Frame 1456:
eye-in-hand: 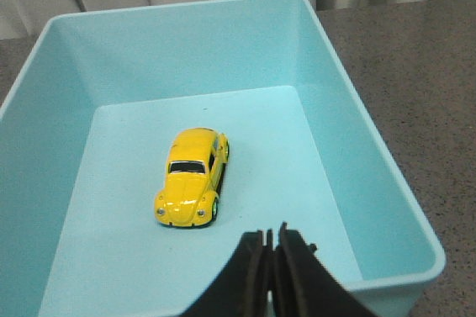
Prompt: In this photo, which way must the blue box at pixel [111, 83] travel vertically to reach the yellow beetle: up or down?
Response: down

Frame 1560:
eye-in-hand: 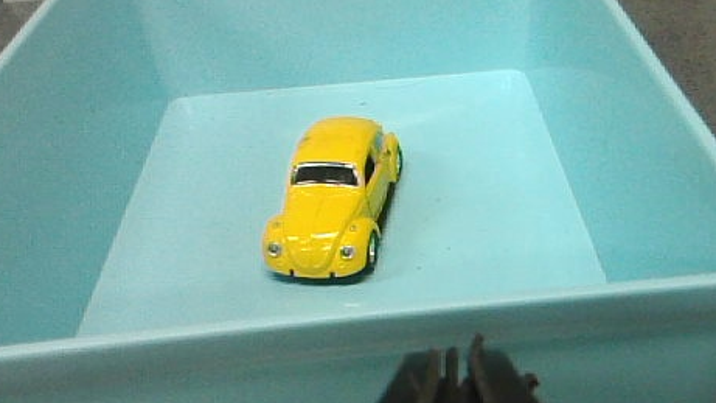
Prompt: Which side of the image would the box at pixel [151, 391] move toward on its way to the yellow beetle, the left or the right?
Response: right

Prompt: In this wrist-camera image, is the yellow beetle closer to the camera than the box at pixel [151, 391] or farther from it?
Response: farther

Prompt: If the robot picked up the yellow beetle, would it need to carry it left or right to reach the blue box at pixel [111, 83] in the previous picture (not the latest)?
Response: left

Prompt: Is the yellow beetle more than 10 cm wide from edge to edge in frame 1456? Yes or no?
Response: No

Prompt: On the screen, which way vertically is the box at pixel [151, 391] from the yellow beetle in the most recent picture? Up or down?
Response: down

